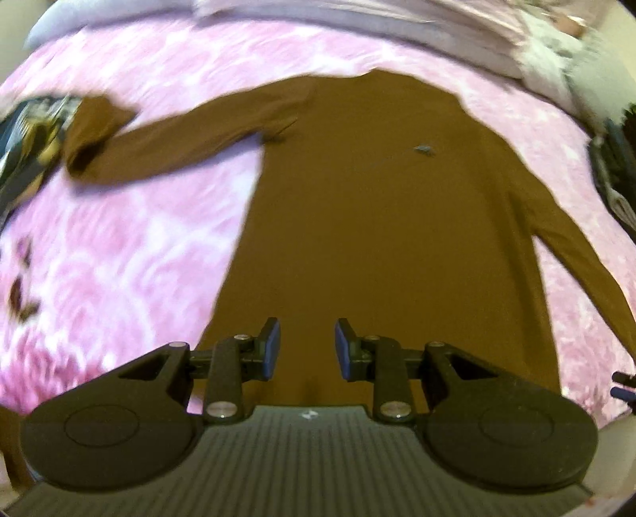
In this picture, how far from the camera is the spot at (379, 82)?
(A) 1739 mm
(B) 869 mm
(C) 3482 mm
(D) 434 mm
D

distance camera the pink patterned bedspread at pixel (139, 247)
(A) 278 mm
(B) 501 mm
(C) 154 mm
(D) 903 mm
A

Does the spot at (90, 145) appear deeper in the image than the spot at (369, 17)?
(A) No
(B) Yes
A

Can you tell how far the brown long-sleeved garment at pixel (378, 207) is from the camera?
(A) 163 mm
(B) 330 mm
B

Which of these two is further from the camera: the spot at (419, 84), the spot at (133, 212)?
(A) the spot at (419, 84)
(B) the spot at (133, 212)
A

